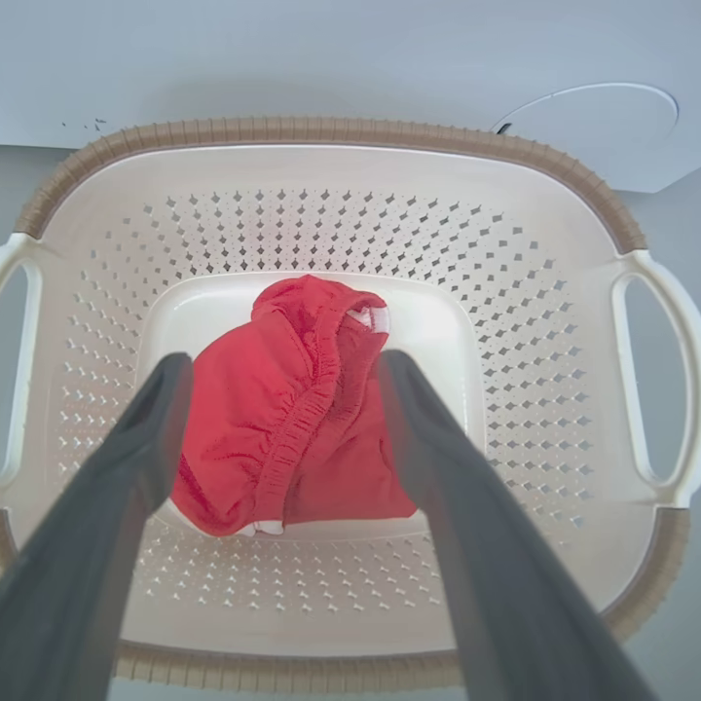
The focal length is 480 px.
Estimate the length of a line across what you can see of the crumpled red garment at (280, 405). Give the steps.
True size ≈ 15.6 cm
Edges: (265, 290), (296, 523)
Apparent size = √((296 − 265)² + (523 − 290)²) = 235 px
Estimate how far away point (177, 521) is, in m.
0.304
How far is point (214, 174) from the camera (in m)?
0.259
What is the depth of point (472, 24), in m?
0.226
